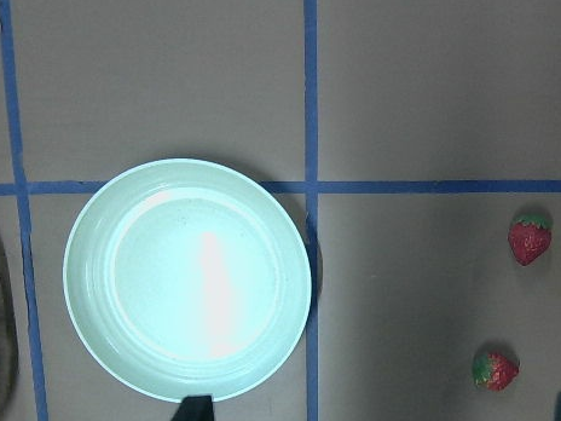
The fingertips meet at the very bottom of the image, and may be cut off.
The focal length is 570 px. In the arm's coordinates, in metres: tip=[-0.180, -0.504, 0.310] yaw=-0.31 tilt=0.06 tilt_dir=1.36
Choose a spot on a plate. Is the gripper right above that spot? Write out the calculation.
Plate: pixel (188, 277)
Spot straight below the gripper: (367, 266)
Offset right in the picture: about -0.147 m
Offset up in the picture: about -0.006 m
Picture right, in the arm's axes = (cos(yaw), sin(yaw)) = (cos(-0.31), sin(-0.31)) = (0.952, -0.305)
Picture up, in the arm's axes = (-sin(yaw), cos(yaw)) = (0.305, 0.952)
Move = offset right * picture right + offset up * picture up = -0.147 * (0.952, -0.305) + (-0.006) * (0.305, 0.952) = (-0.142, 0.039) m
New position = tip + move = (-0.180, -0.504) + (-0.142, 0.039) = (-0.322, -0.465) m
Distance to move = sqrt((-0.142)^2 + 0.039^2) = 0.147 m
Lined up (within 0.02 m)? 0.147 >= 0.02, so no
